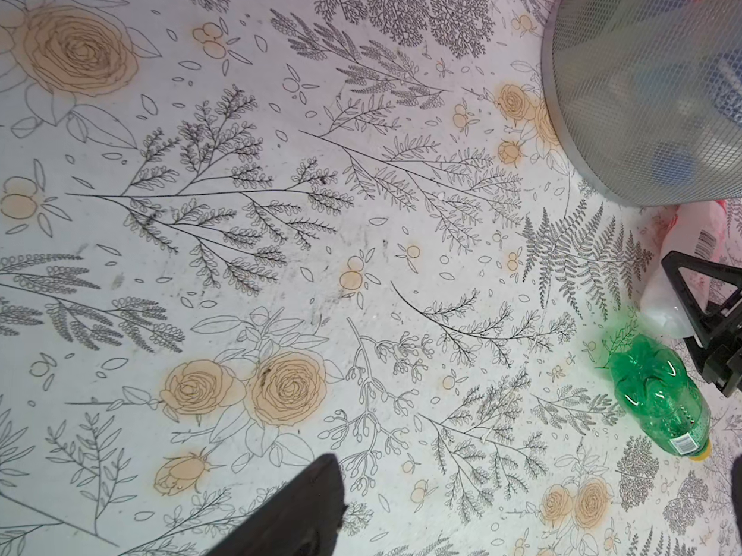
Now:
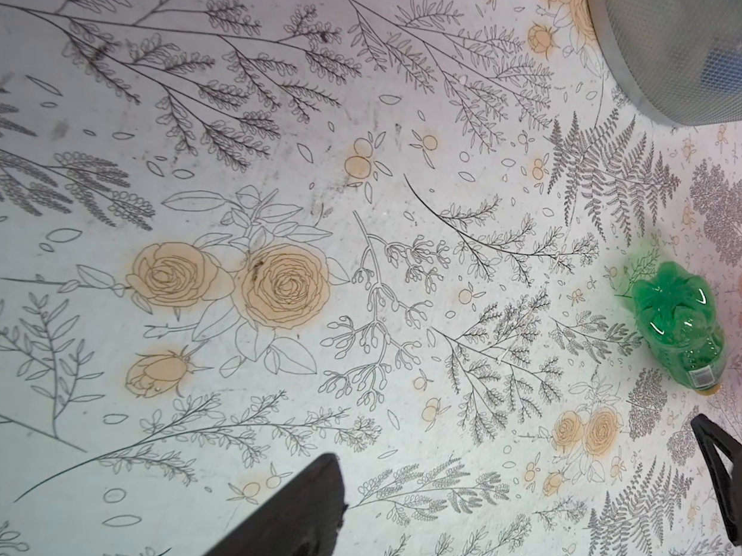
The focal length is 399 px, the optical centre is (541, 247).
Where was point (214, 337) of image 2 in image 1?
[228, 437]
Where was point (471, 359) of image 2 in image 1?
[456, 440]
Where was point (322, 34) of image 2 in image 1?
[321, 178]
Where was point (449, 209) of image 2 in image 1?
[432, 306]
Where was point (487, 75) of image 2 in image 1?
[462, 189]
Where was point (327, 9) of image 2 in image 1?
[326, 158]
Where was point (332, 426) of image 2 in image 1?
hidden
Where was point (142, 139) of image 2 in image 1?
[178, 280]
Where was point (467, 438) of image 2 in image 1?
[454, 517]
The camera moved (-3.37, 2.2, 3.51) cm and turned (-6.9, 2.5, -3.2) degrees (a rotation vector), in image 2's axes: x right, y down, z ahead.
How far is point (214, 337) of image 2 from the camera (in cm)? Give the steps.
Match in image 1: (228, 437)
Lens distortion: small, but non-square pixels can throw off triangulation
Depth ~ 18.1 cm
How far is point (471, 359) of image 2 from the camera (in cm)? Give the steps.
Match in image 1: (456, 440)
Lens distortion: small, but non-square pixels can throw off triangulation
Depth ~ 26.0 cm
